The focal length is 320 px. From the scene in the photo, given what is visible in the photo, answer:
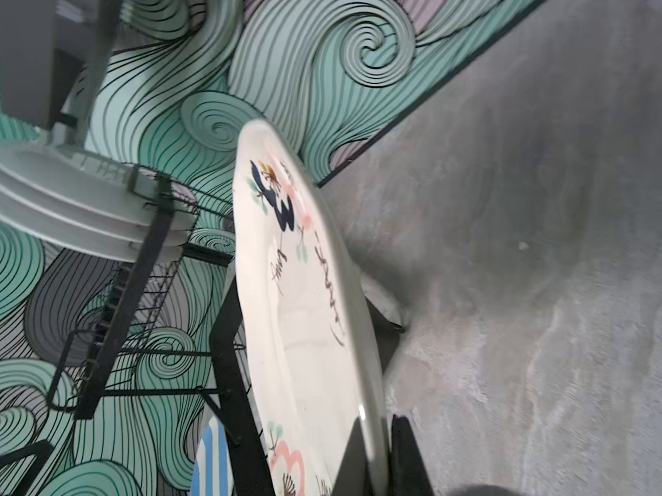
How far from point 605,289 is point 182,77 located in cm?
59.0

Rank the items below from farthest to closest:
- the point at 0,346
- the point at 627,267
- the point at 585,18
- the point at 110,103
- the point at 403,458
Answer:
the point at 0,346
the point at 110,103
the point at 585,18
the point at 627,267
the point at 403,458

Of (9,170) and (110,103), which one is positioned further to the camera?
(110,103)

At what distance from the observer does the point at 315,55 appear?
464 millimetres

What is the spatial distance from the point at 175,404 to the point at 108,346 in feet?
1.656

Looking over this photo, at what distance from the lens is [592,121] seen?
0.263 metres

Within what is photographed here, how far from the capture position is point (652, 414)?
180 millimetres

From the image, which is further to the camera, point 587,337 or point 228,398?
point 228,398

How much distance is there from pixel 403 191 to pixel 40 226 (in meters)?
0.391

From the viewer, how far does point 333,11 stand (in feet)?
1.349

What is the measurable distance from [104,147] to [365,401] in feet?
2.434

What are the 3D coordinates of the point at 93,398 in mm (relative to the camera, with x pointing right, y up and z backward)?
(-274, -166, -416)

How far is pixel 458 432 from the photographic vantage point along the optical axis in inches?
11.07

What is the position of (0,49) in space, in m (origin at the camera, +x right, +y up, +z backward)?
(-0.279, 0.158, -0.321)

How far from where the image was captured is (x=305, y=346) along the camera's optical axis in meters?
0.159

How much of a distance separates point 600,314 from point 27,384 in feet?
3.100

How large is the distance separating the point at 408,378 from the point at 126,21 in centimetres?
54.5

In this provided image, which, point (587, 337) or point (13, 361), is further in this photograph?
point (13, 361)

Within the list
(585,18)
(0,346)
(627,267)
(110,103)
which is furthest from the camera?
(0,346)

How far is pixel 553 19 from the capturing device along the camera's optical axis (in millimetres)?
325

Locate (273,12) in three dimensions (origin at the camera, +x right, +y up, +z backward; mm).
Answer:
(-70, 279, -424)

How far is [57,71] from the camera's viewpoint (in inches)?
13.31

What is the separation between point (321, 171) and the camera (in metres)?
0.665
